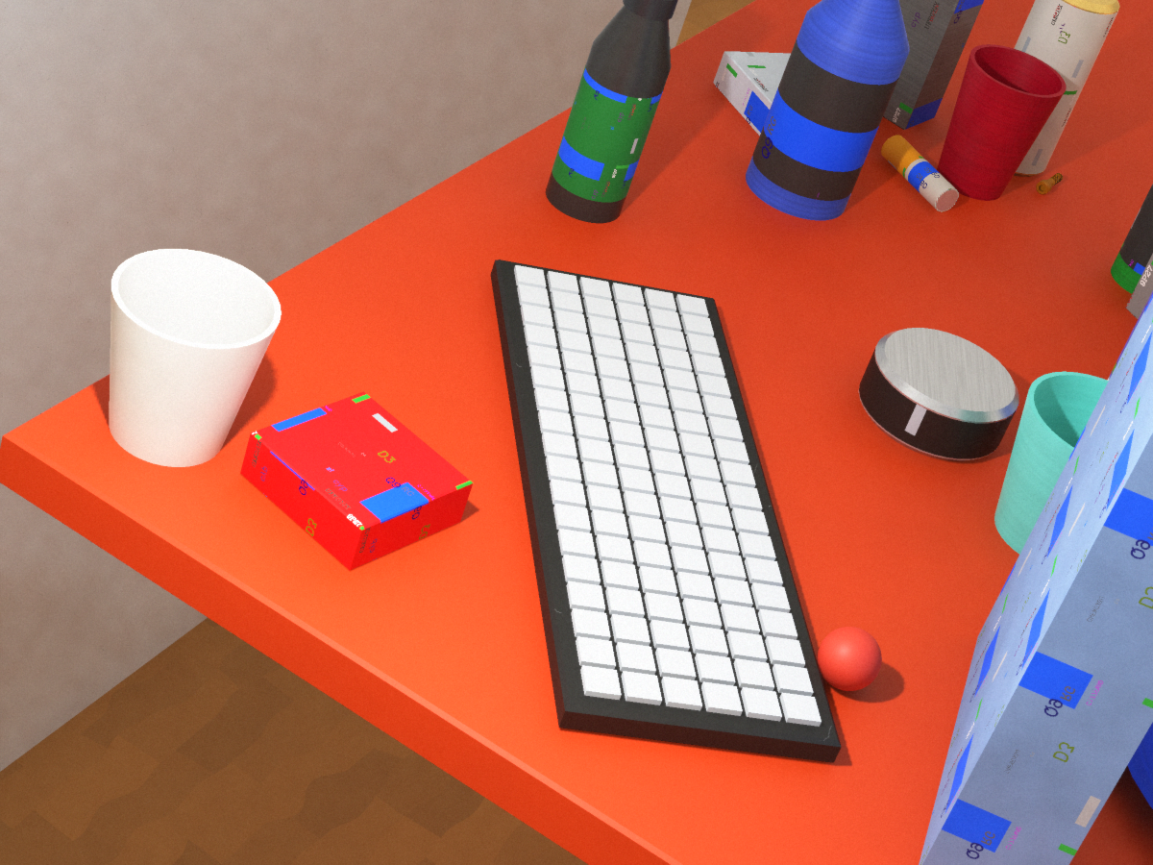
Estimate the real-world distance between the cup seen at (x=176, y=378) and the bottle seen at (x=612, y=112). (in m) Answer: 0.39 m
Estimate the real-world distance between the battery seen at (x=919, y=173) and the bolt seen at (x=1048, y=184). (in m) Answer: 0.11 m
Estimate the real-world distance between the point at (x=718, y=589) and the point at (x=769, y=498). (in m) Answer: 0.09 m
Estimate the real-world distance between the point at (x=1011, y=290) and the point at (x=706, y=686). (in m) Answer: 0.51 m
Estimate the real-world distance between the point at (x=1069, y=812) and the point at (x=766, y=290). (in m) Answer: 0.48 m
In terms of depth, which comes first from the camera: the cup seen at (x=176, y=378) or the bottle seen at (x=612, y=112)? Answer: The cup
